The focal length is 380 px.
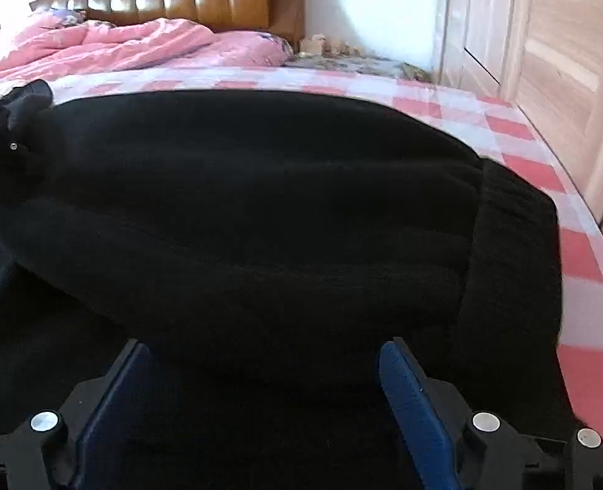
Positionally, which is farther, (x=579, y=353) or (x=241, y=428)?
(x=579, y=353)

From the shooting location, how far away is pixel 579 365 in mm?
151

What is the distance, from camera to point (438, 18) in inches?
51.78

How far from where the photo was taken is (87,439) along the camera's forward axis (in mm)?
58

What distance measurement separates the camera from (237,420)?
0.376 ft

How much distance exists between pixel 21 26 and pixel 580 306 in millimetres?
2216

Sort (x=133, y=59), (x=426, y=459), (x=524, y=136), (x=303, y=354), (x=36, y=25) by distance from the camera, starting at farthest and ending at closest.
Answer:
1. (x=36, y=25)
2. (x=133, y=59)
3. (x=524, y=136)
4. (x=303, y=354)
5. (x=426, y=459)

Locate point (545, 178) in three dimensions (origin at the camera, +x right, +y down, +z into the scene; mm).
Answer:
(225, -60, 296)

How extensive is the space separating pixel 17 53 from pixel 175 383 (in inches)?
64.52

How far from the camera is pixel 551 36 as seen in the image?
339mm

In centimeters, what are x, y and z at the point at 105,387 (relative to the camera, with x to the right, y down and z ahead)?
(-4.3, 3.2, 7.4)

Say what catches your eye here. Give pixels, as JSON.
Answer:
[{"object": "bed", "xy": [593, 396]}, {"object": "pants", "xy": [264, 235]}]

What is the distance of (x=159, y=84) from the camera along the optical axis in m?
0.491

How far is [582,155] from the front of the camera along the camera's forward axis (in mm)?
288

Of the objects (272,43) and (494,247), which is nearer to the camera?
(494,247)

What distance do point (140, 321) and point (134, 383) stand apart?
0.052 meters

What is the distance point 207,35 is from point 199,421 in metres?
1.514

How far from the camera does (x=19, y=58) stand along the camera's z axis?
107.0 cm
